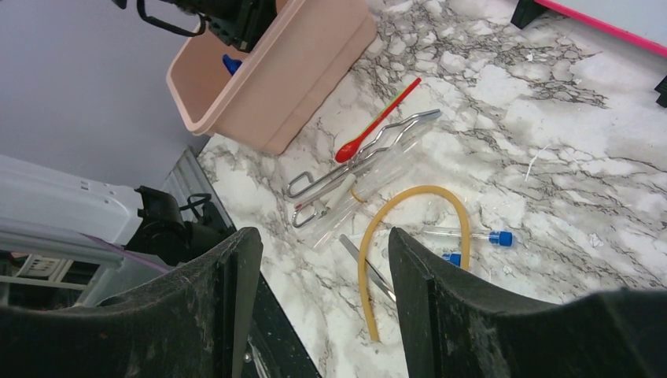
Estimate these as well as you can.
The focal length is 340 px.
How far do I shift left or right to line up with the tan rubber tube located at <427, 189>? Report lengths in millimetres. right by 103mm
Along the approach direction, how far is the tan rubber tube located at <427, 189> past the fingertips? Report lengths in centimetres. 15.3cm
